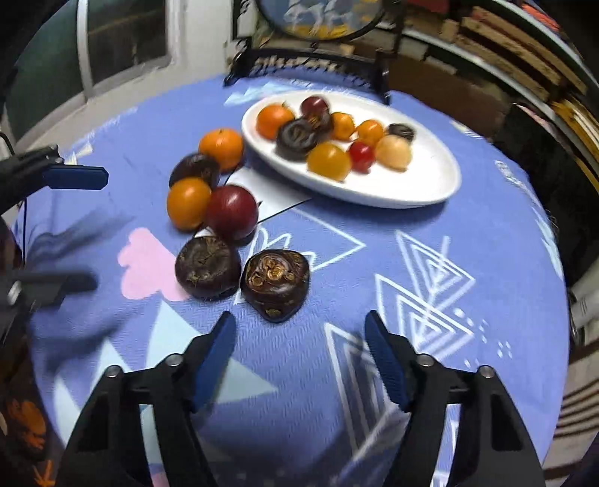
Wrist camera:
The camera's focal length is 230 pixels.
When you look at this photo, can you tell me which of the two, the red plum @ (232, 212) or the spot at pixel (345, 105), is positioned farther away from the camera that took it?
[1] the red plum @ (232, 212)
[2] the spot at pixel (345, 105)
2

Out of the tangerine @ (222, 148) and the white oval plate @ (431, 176), which is closer in?
[1] the white oval plate
[2] the tangerine
2

Work out how far the orange fruit @ (188, 202) is from the camera's viewpoint.
[1] 144 mm
[2] 249 mm
[3] 48 mm
[4] 83 mm
1

I want to know how far the spot at pixel (238, 158) is from the camera.
[1] 310 mm
[2] 200 mm
2

Am I right that the spot at pixel (398, 434) is closer to the camera than the dark fruit @ (194, 170), or not?
[1] No
[2] Yes
2

Estimate depth: the spot at pixel (350, 410).
[1] 57 mm
[2] 31 mm
[3] 103 mm
3

